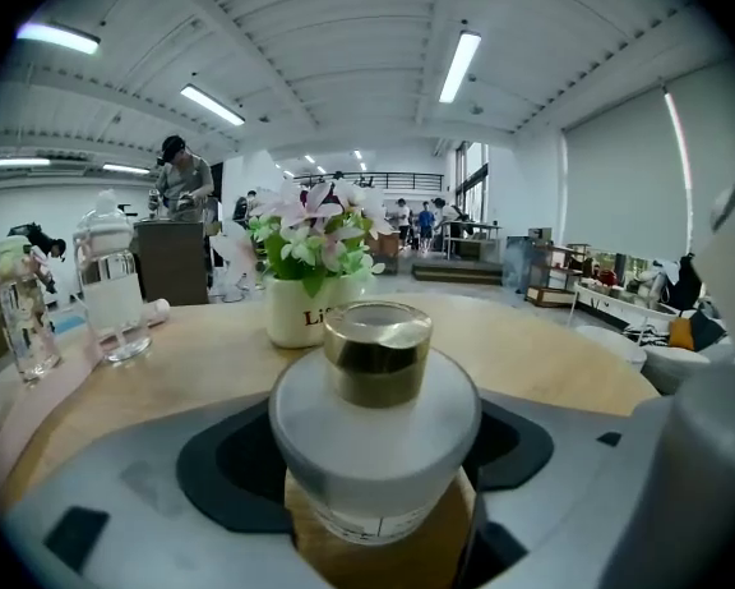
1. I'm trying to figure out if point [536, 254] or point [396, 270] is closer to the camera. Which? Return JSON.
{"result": "point [536, 254]"}
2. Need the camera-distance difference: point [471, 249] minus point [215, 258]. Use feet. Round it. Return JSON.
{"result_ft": 3}
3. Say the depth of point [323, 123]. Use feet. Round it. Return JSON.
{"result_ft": 9}
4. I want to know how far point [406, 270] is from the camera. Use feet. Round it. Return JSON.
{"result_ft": 12}
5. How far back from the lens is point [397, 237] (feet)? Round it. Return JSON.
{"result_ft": 10}
